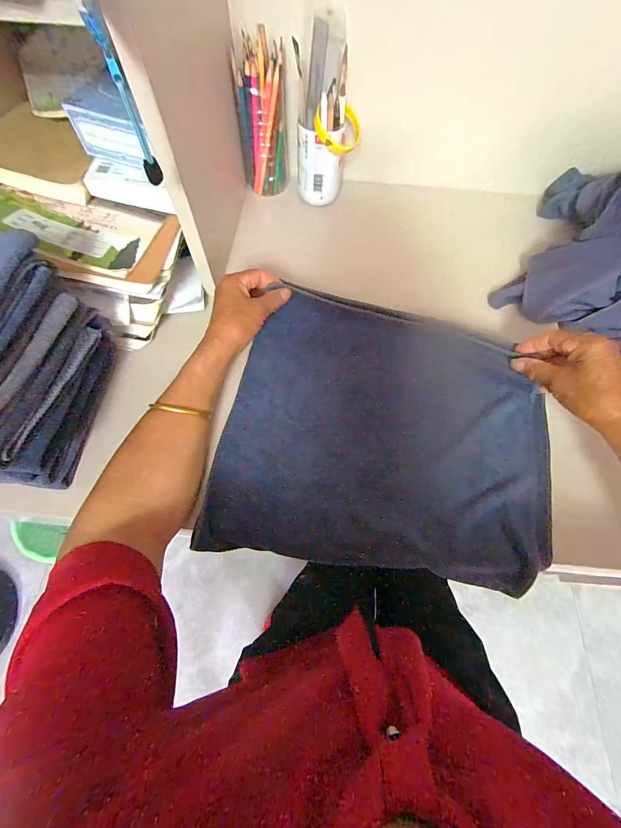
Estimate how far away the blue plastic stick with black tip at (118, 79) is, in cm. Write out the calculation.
Opposite edges: (85, 0), (159, 185)
Actual span ≈ 13.9 cm
Apparent span = √((159 − 85)² + (185 − 0)²) = 199 px
Focal length ≈ 330 px
Distance = focal length × actual span ÷ apparent span = 330 × 13.9 ÷ 199 = 23.1 cm
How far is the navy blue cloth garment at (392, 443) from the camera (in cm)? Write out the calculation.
Opposite edges: (215, 447), (551, 495)
Actual span ≈ 37.7 cm
Apparent span = √((551 − 215)² + (495 − 447)²) = 339 px
Distance = focal length × actual span ÷ apparent span = 330 × 37.7 ÷ 339 = 36.7 cm
